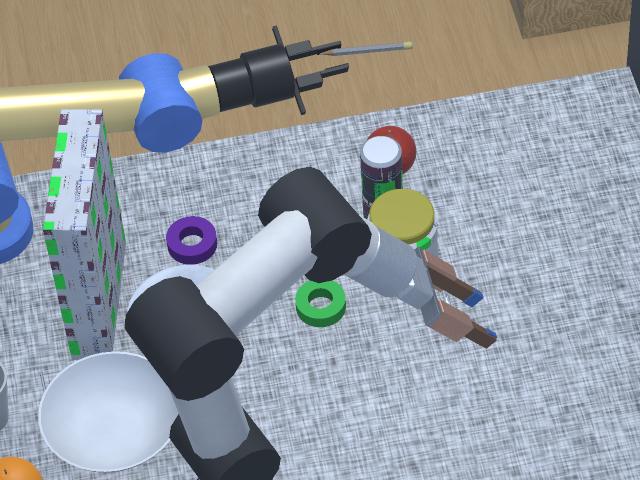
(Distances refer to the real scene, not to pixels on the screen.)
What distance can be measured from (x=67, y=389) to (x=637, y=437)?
2.312ft

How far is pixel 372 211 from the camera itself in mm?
3001

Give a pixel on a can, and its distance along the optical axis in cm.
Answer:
(379, 169), 302.6 cm

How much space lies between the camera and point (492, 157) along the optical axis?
319.4 cm

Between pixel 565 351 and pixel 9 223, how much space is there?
0.742m

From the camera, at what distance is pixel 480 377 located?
2.976m

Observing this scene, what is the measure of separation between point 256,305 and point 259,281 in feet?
0.087

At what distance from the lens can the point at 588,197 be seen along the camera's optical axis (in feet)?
10.316

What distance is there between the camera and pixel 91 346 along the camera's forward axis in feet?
9.823

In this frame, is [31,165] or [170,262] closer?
[170,262]

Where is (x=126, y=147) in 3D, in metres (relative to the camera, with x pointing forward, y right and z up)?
(4.232, -0.343, 0.164)

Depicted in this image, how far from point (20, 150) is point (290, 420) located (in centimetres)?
143.3

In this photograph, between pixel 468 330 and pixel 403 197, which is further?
pixel 403 197

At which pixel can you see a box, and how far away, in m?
[85,232], 2.809 m

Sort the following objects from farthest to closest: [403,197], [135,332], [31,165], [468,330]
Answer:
[31,165], [403,197], [468,330], [135,332]

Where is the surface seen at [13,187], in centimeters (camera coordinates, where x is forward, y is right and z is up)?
(303.3, -39.0, 6.7)

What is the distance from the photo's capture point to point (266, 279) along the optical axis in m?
2.594

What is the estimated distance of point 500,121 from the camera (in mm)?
3232

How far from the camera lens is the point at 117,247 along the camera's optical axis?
3.056 metres
